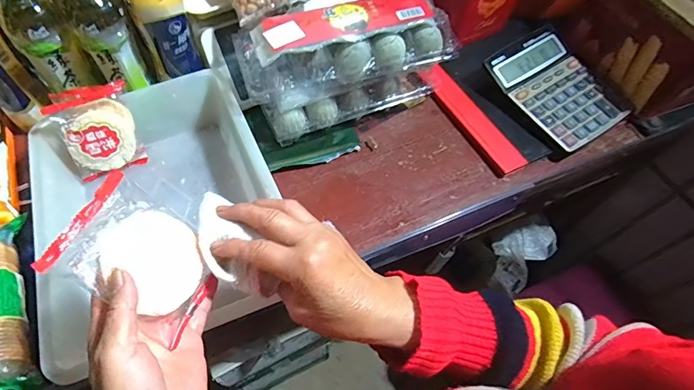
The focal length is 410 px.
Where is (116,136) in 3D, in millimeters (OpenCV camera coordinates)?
(-286, -72, 481)

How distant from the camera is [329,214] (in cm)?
51.3

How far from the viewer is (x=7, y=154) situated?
50.4cm

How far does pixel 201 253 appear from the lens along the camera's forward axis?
301 millimetres

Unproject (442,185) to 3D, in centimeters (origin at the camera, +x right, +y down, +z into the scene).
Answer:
(11.8, -1.1, 54.3)

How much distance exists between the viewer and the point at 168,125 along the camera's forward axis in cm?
54.3

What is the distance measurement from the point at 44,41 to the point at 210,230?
0.345 metres

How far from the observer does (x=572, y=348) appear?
319 millimetres

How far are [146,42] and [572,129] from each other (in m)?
0.552

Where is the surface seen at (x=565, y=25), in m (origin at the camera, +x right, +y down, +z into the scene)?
(0.324, -0.256, 0.682)

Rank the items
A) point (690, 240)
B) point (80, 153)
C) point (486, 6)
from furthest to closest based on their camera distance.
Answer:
point (690, 240), point (486, 6), point (80, 153)

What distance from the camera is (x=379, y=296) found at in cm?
30.0

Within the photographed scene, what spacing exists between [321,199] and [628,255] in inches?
28.81

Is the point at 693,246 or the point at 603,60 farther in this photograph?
the point at 693,246

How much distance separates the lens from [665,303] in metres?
0.902

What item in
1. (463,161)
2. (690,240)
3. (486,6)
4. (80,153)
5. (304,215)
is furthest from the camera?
(690,240)

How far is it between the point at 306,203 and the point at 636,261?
75.9 cm

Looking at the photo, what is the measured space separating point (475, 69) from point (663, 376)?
17.78 inches

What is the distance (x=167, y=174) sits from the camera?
1.703ft

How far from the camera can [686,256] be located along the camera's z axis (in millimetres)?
841

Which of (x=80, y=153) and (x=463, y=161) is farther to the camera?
(x=463, y=161)

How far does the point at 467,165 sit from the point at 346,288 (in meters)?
0.334

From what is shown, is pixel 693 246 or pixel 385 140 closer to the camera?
pixel 385 140
